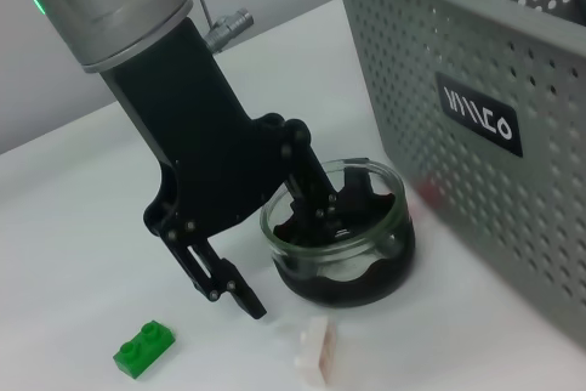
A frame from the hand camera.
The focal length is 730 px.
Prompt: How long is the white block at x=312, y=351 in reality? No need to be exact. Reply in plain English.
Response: Probably 35 millimetres.

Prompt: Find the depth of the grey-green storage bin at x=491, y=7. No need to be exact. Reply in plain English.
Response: Somewhere near 244 millimetres.

